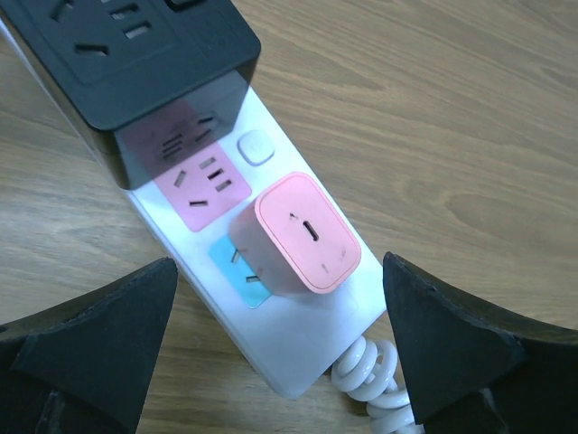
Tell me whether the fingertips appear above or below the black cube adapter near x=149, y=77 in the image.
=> Below.
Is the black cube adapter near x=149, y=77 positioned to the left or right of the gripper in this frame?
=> Left.
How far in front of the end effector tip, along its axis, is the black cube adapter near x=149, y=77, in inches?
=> 0.6 in.
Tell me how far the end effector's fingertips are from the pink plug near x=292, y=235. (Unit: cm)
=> 2.9 cm.
